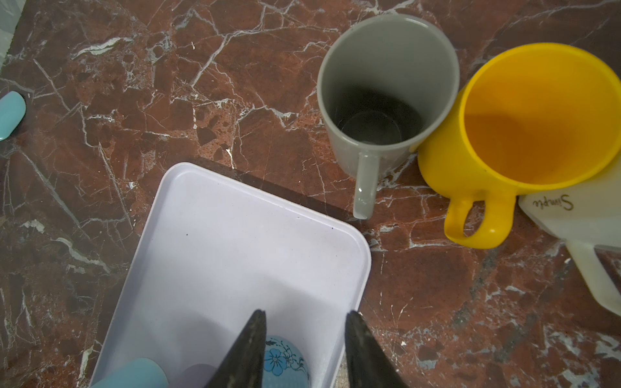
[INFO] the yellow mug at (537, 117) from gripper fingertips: 21.9 centimetres
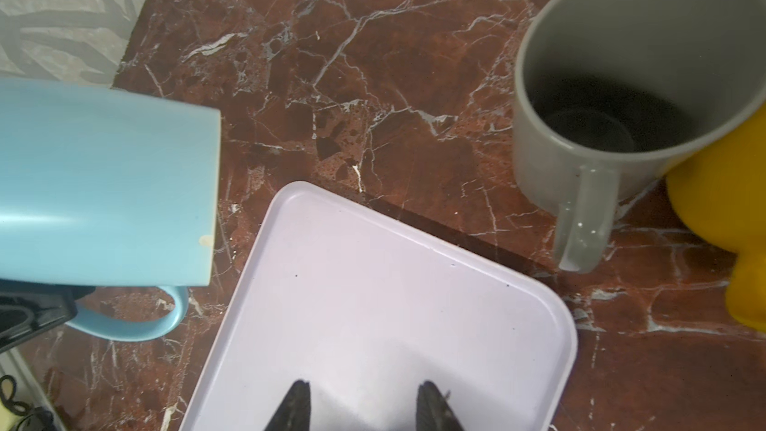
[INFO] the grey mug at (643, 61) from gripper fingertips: 20.6 centimetres
